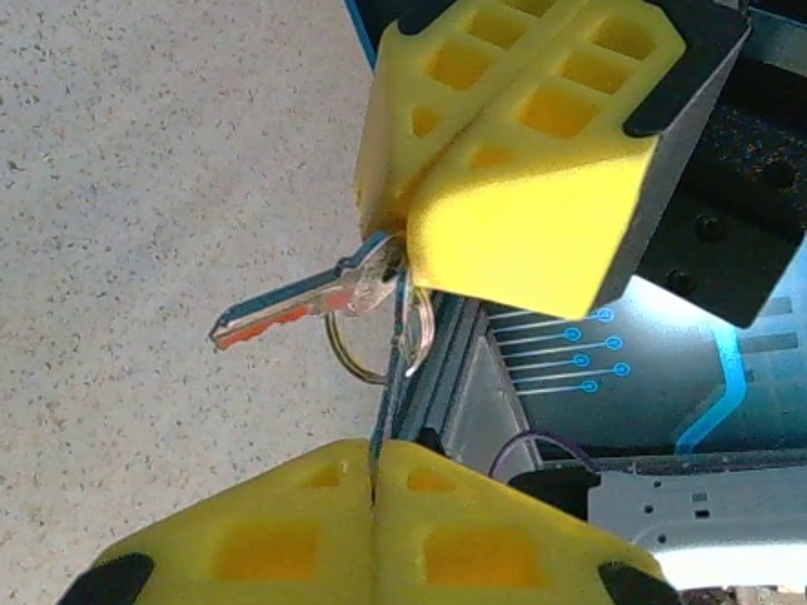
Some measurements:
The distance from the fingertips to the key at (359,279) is 2.9 centimeters.
